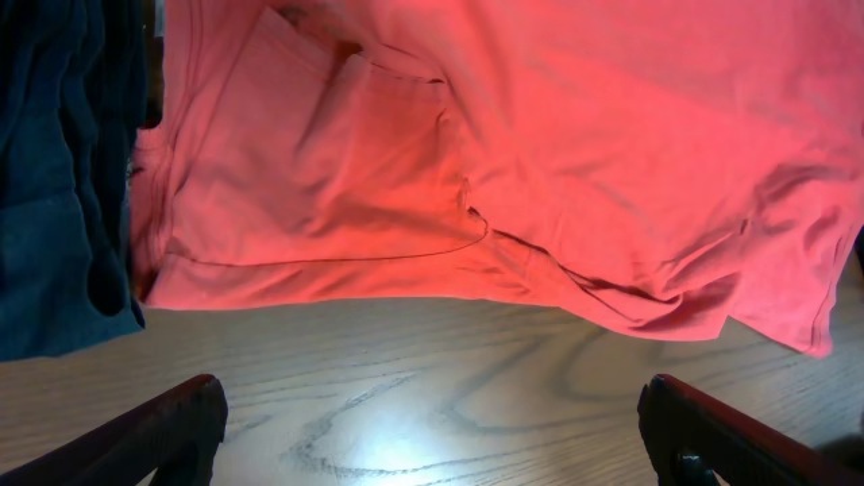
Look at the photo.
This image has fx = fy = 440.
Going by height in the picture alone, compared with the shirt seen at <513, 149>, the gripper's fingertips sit lower.
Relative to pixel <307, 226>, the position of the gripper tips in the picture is lower.
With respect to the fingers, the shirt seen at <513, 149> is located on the right.
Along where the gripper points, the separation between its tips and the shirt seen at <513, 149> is 11 inches.
